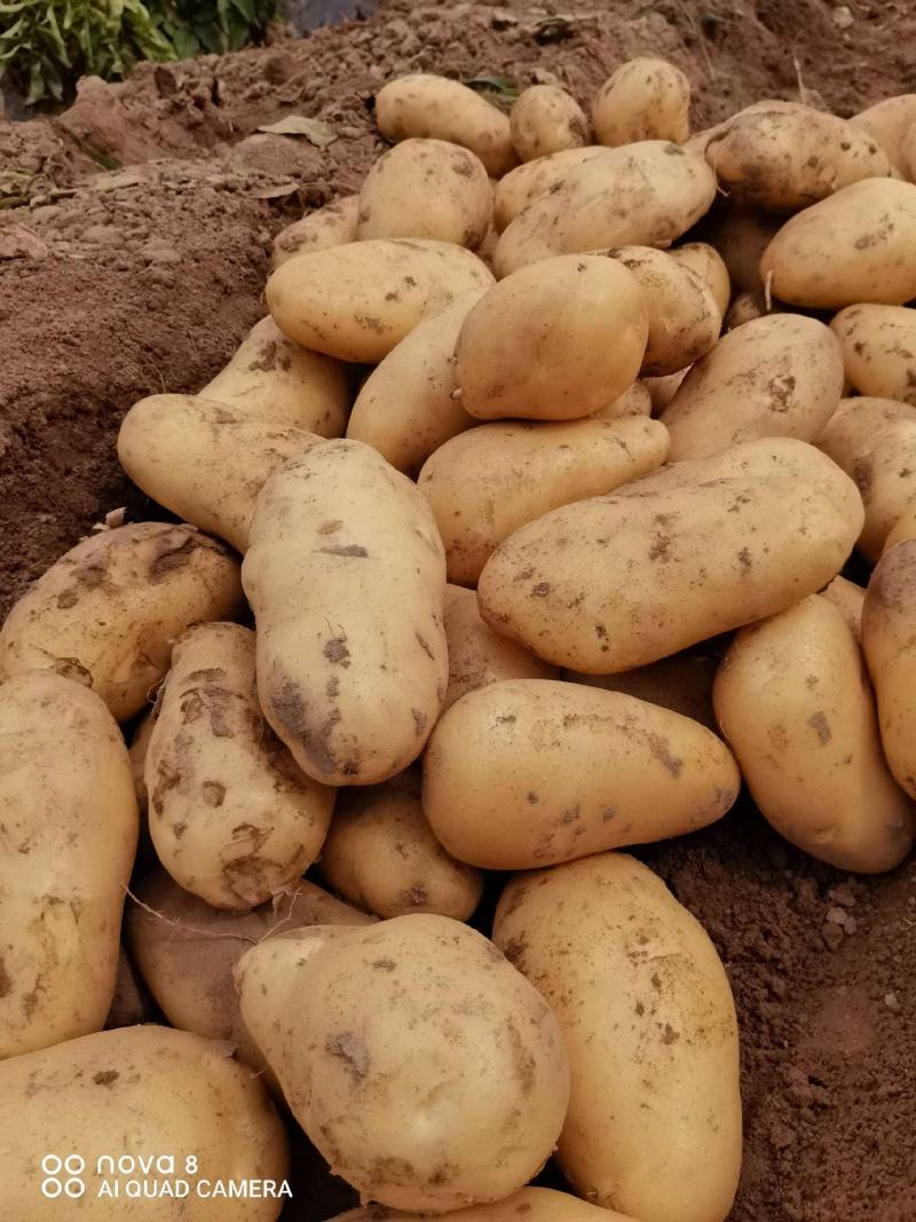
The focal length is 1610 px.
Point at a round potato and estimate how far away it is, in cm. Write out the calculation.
Position in the image: (417, 1081)
Endpoints: (255, 947), (546, 1157)
Apparent size = √((546 − 255)² + (1157 − 947)²) = 359 px
True size ≈ 9.8 cm
Distance from the camera = focal length × true size ÷ apparent size = 1610 × 9.8 ÷ 359 = 43.9 cm
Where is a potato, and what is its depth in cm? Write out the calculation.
Position in the image: (672, 559)
Endpoints: (486, 617), (855, 496)
Apparent size = √((855 − 486)² + (617 − 496)²) = 388 px
True size ≈ 13.3 cm
Distance from the camera = focal length × true size ÷ apparent size = 1610 × 13.3 ÷ 388 = 55.2 cm
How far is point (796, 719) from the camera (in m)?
0.534
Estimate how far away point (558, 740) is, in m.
0.518
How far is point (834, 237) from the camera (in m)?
0.691
